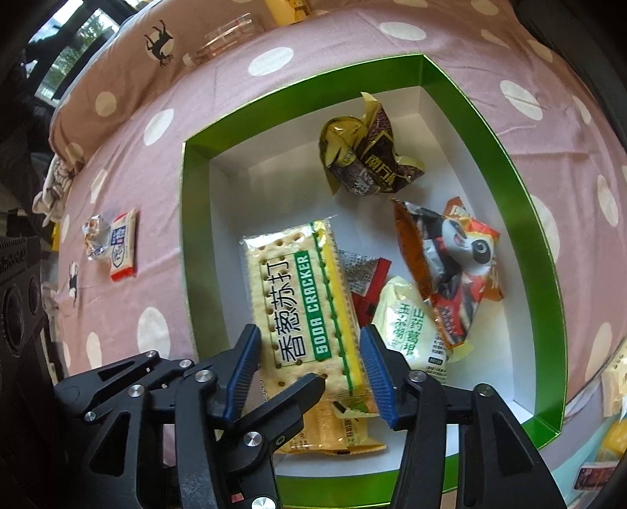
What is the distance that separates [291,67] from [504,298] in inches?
12.80

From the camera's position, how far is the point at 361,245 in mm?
172

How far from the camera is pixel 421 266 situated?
111 mm

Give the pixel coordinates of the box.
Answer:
(549, 274)

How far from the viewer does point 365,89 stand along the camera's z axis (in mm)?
142

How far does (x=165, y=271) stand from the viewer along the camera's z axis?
224 millimetres

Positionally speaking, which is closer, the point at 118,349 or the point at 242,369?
the point at 242,369

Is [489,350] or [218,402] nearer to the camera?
[218,402]

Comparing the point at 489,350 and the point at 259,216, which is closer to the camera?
the point at 489,350

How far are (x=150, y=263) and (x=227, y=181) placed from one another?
13.4 centimetres

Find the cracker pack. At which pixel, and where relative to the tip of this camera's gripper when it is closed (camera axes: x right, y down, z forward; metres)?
[303,309], offset (-0.005, -0.016, -0.010)

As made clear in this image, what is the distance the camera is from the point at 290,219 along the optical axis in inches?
7.46

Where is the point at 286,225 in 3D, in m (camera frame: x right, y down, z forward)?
(-0.020, -0.034, 0.190)

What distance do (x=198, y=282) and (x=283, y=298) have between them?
5.7cm

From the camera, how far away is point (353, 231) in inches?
6.88

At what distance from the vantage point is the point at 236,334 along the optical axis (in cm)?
15.8

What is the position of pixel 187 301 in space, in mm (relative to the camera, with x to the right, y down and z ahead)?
(-70, 19, 123)

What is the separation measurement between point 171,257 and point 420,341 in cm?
23.9

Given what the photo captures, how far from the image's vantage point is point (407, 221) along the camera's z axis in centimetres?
10.9
